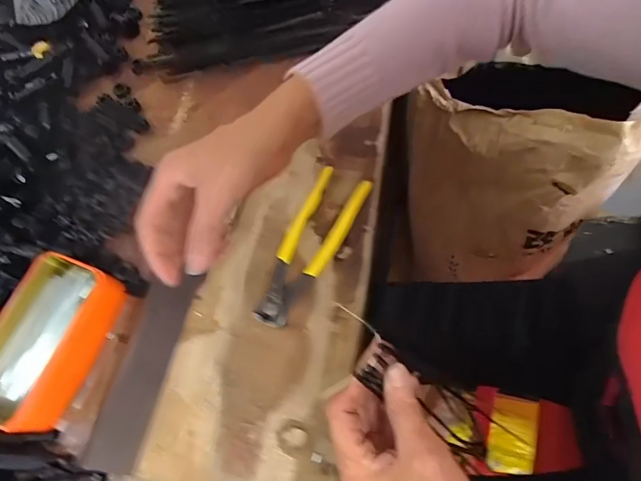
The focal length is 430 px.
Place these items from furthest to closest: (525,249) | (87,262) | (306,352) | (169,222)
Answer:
(525,249) → (87,262) → (306,352) → (169,222)

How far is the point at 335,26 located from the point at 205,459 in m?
0.472

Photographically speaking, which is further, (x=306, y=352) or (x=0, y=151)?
(x=0, y=151)

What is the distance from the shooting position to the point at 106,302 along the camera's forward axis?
1.343 feet

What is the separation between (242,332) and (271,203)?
0.134 meters

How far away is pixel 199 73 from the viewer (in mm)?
522

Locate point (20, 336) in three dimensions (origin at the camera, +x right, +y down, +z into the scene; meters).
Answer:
(-0.277, 0.089, 0.400)

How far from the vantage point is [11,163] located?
0.469 meters

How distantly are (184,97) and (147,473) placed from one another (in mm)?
396

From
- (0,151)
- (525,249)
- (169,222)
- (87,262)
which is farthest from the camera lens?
(525,249)

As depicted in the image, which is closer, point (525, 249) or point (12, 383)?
point (12, 383)

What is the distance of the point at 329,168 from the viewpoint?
43.9cm

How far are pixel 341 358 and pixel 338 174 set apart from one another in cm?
18.2

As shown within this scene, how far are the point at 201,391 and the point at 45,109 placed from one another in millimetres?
389

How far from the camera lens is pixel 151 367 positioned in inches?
15.55

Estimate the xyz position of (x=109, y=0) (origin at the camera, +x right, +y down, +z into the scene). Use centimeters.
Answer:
(-27.5, -31.2, 56.3)

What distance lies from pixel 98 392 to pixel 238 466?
0.484ft

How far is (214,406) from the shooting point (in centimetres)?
37.3

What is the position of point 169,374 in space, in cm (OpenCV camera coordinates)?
(-13.6, 12.1, 39.0)

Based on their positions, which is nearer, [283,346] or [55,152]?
[283,346]

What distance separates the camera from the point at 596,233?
111.3 centimetres

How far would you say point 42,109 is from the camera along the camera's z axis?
0.514 metres

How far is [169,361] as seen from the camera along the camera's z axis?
1.295 ft
